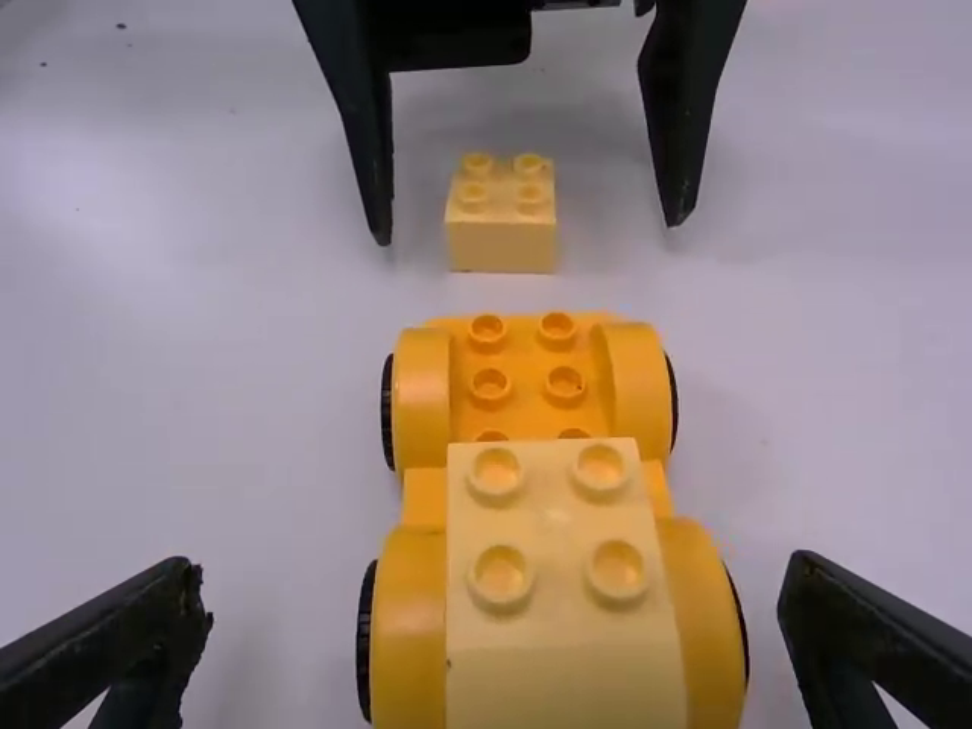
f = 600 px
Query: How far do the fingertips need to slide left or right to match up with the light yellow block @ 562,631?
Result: Right by 10 mm
